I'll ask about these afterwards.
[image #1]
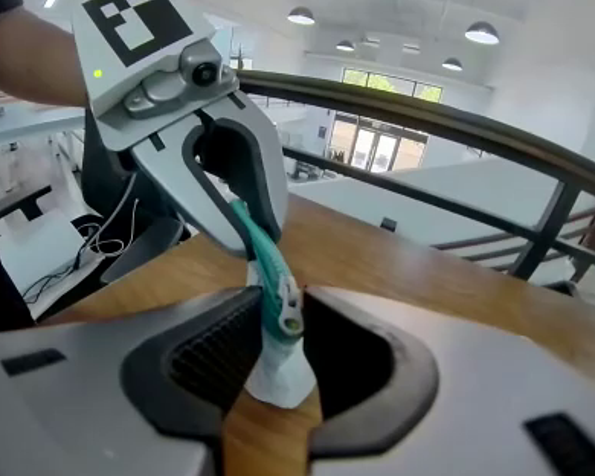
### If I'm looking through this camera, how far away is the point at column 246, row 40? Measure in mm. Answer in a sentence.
The point at column 246, row 40 has a depth from the camera of 4226 mm.

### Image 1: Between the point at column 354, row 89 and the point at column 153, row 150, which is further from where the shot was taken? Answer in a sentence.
Comparing the point at column 153, row 150 with the point at column 354, row 89, the object at greater depth is the point at column 354, row 89.

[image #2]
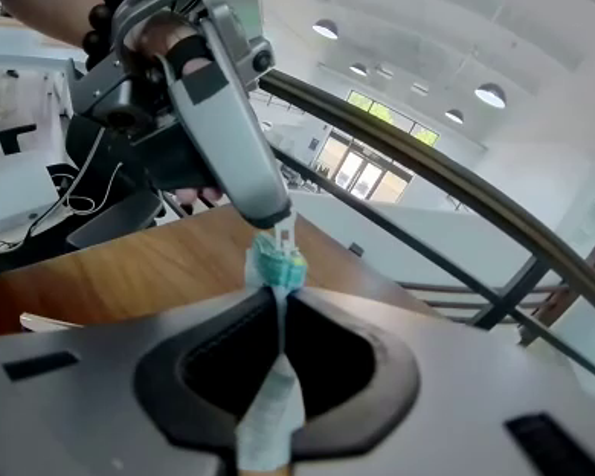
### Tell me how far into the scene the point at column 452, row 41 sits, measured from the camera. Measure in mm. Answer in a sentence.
The depth of the point at column 452, row 41 is 2877 mm.

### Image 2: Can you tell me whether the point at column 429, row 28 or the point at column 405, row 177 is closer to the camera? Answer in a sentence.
From the camera's viewpoint, the closer of the point at column 429, row 28 and the point at column 405, row 177 is the point at column 429, row 28.

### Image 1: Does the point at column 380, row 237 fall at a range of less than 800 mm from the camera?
Yes.

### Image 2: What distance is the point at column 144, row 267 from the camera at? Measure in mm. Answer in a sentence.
The camera depth at the point at column 144, row 267 is 273 mm.

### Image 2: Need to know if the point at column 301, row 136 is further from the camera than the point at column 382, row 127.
Yes.

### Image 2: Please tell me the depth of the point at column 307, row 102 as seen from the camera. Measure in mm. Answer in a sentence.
Measured from the camera, the point at column 307, row 102 is 585 mm away.

